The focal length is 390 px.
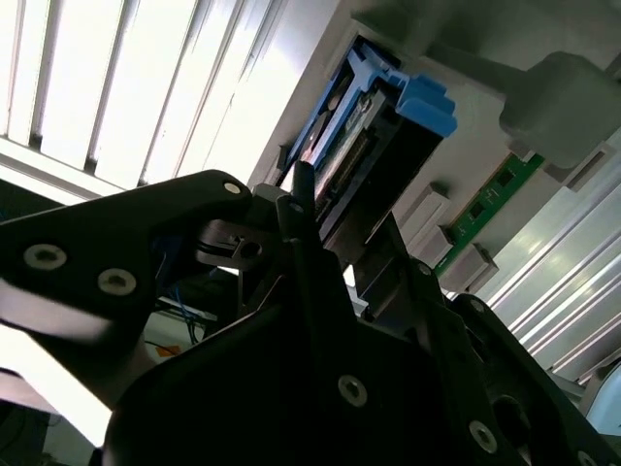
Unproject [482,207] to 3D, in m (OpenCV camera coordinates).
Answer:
(0.124, -0.017, 0.274)

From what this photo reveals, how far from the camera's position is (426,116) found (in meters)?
0.104

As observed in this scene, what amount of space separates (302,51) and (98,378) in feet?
0.749

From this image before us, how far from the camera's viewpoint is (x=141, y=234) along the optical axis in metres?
0.079

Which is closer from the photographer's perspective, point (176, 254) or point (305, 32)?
point (176, 254)

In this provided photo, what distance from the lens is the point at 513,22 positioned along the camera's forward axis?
0.745 feet

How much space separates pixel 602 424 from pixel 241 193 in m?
0.457

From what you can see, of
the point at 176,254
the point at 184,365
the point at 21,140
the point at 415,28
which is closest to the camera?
the point at 184,365

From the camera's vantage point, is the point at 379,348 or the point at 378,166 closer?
the point at 379,348

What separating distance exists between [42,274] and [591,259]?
390mm

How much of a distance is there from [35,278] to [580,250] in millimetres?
378

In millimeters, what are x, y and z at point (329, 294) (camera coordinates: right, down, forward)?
(4, 14, 85)

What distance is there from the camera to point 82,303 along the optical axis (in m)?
0.062

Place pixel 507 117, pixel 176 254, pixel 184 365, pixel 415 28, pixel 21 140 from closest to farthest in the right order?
pixel 184 365, pixel 176 254, pixel 507 117, pixel 415 28, pixel 21 140

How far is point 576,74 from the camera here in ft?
0.372

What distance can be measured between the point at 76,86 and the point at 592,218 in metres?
0.397

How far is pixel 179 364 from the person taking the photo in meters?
0.066

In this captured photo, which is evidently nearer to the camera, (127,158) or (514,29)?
(514,29)

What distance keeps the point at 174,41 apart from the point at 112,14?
3.9 centimetres

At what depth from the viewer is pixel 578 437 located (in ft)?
0.277

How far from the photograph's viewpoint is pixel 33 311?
2.47 inches

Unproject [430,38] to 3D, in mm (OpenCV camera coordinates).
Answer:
(73, -117, 232)

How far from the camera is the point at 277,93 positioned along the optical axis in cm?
25.7
